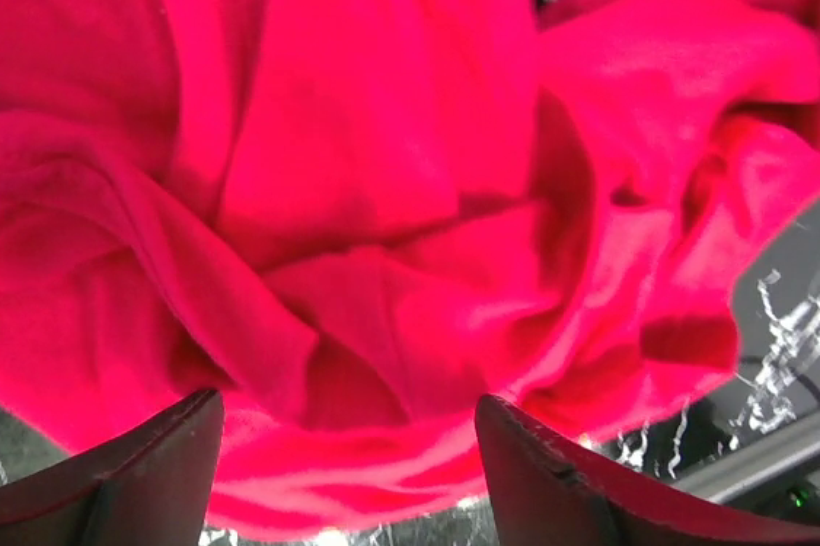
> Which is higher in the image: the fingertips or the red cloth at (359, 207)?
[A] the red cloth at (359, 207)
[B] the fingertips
A
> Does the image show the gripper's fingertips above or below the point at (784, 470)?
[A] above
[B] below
A
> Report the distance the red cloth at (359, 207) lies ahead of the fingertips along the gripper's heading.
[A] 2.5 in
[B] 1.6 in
B
